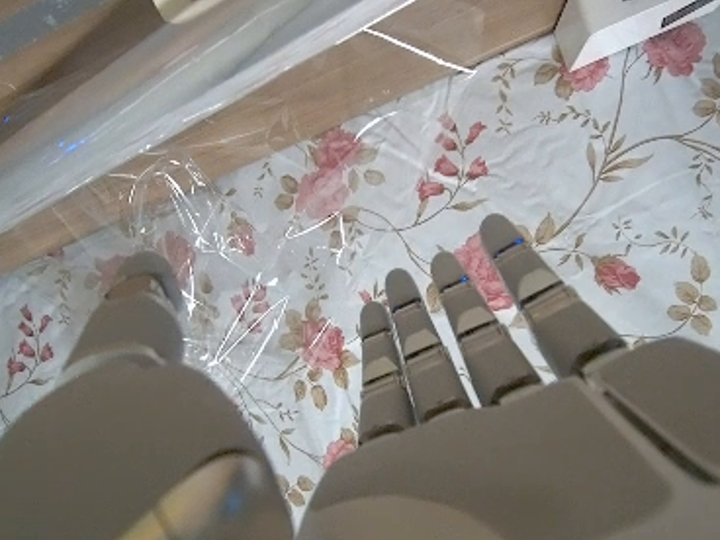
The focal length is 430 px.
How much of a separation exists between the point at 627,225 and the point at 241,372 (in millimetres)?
448

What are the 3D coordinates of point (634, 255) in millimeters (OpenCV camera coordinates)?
(268, -12, 412)

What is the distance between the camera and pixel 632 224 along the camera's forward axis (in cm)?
41.4

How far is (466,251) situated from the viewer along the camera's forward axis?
0.451 m

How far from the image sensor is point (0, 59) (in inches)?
10.42

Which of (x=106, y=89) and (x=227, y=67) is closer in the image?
(x=227, y=67)

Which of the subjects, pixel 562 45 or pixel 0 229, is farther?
pixel 562 45

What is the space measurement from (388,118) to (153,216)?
0.305 m

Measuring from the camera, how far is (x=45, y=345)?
0.596m

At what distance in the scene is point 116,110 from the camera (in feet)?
0.830

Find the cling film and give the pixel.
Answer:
(225,259)

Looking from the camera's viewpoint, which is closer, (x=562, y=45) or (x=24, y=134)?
(x=24, y=134)

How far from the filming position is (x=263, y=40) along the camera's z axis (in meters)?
0.212

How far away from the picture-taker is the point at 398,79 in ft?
1.432

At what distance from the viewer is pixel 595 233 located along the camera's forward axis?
1.383 feet

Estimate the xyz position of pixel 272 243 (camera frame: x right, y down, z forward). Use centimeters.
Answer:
(-9.9, -2.7, 51.2)

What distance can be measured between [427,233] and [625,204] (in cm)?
19.4

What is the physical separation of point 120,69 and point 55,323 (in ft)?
1.545
